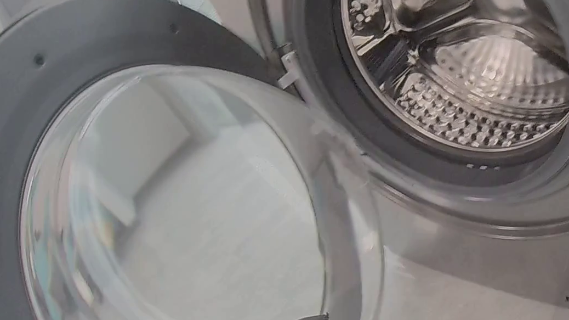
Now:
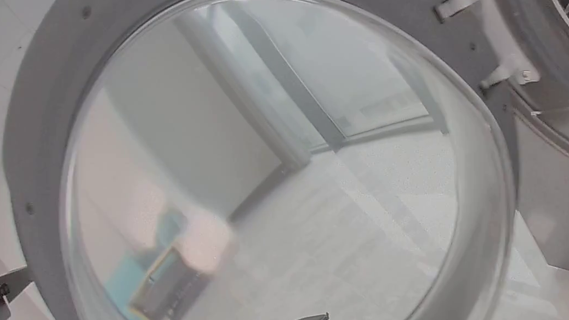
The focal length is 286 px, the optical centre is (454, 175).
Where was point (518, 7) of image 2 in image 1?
[319, 90]
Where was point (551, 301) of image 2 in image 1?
[394, 282]
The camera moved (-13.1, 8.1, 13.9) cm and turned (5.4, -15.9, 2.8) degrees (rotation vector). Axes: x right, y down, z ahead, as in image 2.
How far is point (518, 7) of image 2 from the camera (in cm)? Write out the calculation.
In image 1: (319, 90)
Lens distortion: too large to triangulate
Estimated depth ≈ 22.7 cm
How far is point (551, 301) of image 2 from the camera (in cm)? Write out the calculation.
In image 1: (394, 282)
Lens distortion: too large to triangulate
Estimated depth ≈ 49.6 cm
